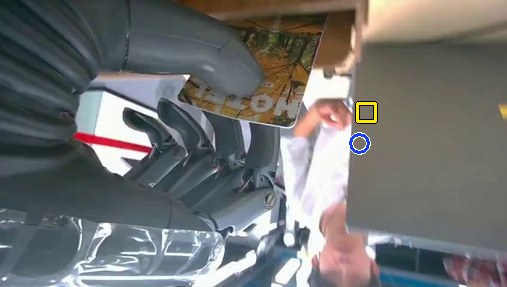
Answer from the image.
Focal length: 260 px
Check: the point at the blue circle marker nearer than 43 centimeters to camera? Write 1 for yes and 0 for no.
1
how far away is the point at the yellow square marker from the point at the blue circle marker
Approx. 3.6 centimeters.
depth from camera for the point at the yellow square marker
Approx. 26.8 centimeters.
